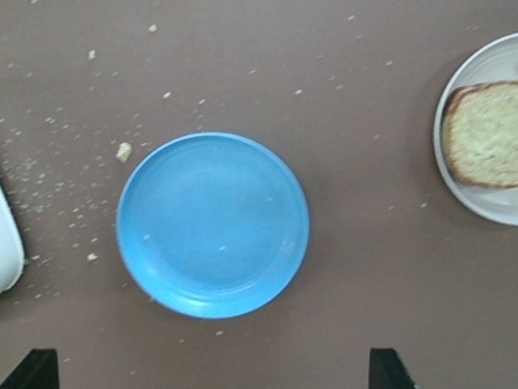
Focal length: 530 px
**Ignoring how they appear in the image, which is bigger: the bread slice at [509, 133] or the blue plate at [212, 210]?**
blue plate

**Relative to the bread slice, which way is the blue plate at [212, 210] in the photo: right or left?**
left

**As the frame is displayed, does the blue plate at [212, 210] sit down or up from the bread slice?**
down

